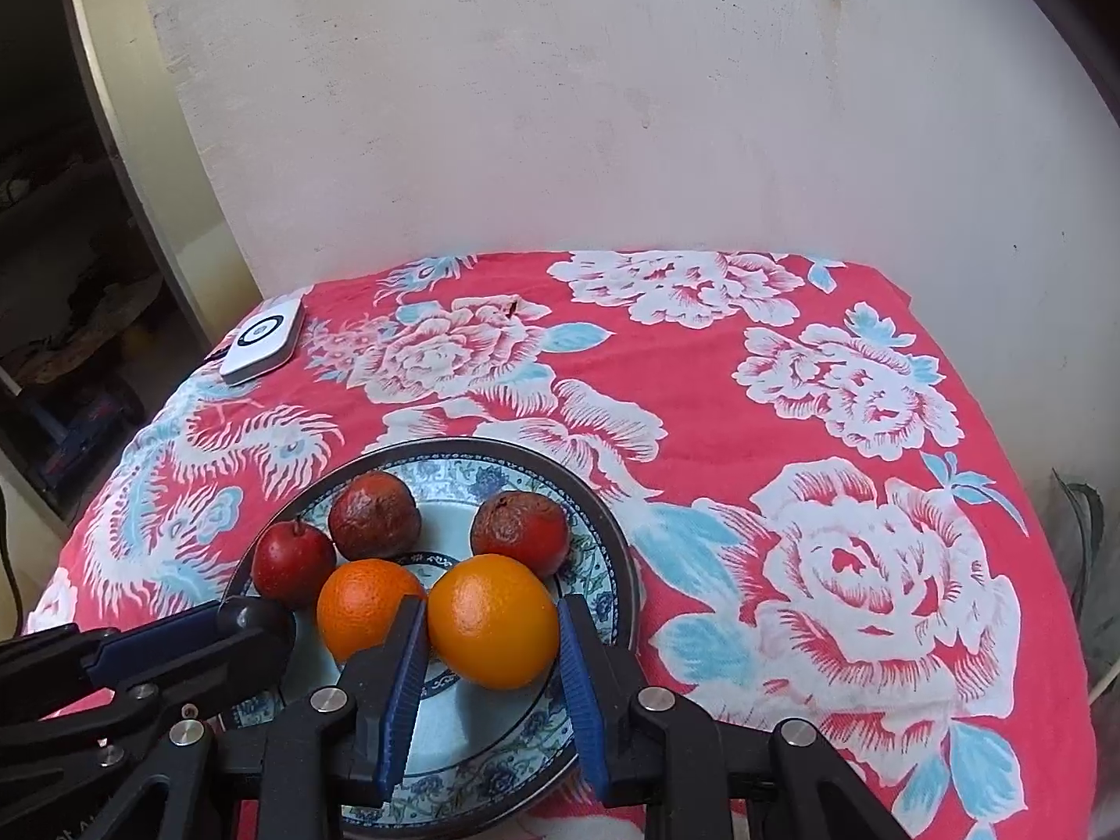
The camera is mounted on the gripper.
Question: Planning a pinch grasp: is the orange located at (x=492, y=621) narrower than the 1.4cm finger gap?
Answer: no

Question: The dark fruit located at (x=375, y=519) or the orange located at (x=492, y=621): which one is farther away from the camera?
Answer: The dark fruit is more distant.

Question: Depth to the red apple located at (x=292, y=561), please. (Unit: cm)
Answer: Approximately 14.8cm.

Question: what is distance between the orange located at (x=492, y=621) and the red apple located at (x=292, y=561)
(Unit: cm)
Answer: Around 7.7cm.

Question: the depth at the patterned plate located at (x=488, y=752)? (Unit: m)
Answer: 0.119m from the camera.

